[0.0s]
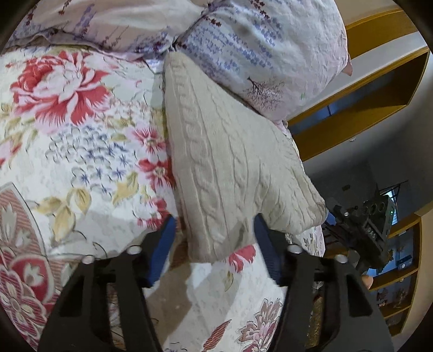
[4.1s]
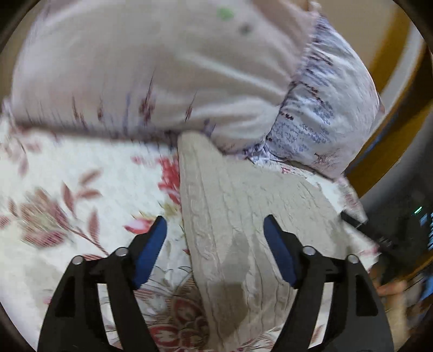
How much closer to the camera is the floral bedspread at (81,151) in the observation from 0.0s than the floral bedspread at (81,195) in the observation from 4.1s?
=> 4.9 centimeters
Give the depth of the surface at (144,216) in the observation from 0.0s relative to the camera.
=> 11.3 centimeters
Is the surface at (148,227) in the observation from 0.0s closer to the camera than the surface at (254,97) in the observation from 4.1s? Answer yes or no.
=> yes
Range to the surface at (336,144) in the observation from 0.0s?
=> 130.2 centimeters
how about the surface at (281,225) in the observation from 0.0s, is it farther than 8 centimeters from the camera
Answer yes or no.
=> yes
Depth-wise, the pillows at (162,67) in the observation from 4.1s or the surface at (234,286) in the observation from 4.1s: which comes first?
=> the surface at (234,286) in the observation from 4.1s
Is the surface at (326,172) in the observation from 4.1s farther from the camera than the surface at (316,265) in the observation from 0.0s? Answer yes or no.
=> yes
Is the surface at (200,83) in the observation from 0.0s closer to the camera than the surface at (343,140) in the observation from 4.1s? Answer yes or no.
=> yes
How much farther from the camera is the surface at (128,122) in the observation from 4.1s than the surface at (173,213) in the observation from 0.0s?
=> 6.4 centimeters
